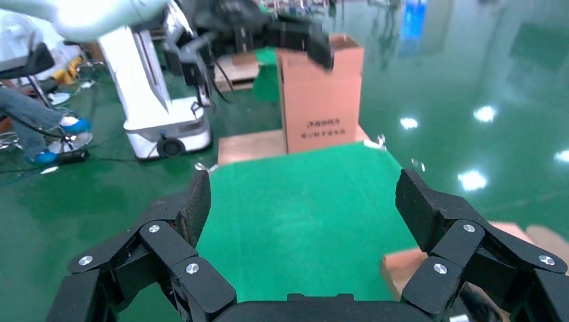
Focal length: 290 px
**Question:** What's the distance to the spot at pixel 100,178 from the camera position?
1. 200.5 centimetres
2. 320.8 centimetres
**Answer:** 1

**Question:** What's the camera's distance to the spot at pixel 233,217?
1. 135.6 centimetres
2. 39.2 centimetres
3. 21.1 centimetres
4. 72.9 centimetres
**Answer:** 4

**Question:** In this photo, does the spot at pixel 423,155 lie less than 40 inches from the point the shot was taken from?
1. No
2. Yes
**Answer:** 1

